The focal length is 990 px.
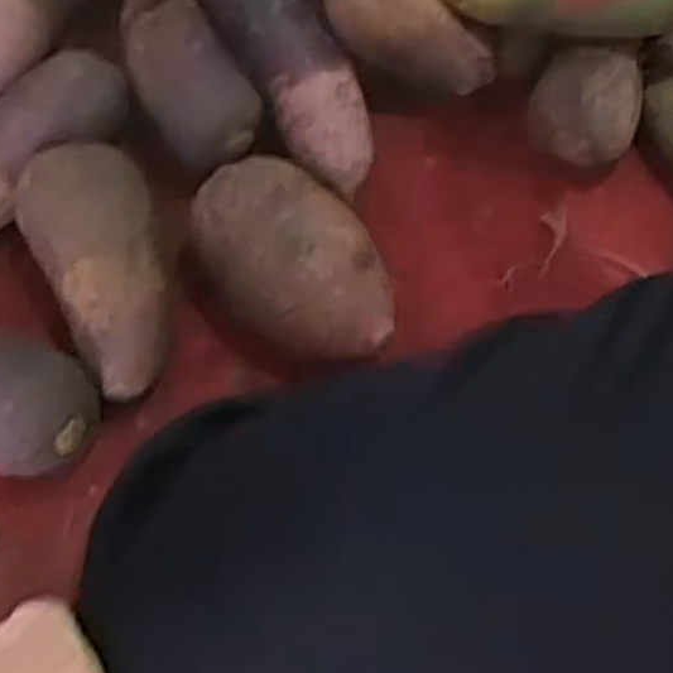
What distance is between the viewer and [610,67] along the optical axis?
26.16 inches

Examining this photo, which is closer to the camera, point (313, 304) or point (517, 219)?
point (313, 304)

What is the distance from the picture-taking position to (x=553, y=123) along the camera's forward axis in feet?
2.167

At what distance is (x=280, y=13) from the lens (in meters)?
0.688

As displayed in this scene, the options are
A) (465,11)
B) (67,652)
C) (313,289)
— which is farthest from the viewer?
(465,11)

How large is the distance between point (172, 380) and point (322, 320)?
12.3cm

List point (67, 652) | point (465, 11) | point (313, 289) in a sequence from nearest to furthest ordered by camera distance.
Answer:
point (67, 652) → point (313, 289) → point (465, 11)

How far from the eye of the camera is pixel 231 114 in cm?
68.7

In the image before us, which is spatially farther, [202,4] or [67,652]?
[202,4]

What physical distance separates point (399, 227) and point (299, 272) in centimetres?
13.2

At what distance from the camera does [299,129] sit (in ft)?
2.209

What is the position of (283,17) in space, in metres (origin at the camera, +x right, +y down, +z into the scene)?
(-0.037, -0.223, 0.687)

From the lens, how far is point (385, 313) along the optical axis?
633mm

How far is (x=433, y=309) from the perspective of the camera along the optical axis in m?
0.698

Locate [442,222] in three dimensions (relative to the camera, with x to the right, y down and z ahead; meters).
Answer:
(0.078, -0.084, 0.722)

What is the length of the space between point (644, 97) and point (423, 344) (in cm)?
24.2

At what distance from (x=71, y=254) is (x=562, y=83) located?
0.344 metres

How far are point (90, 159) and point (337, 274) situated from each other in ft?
0.615

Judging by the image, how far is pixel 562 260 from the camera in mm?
691

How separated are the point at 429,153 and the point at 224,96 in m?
0.158

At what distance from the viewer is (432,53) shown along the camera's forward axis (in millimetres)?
687

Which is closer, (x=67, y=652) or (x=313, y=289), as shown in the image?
(x=67, y=652)

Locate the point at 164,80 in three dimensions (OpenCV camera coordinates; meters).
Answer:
(-0.120, -0.179, 0.693)
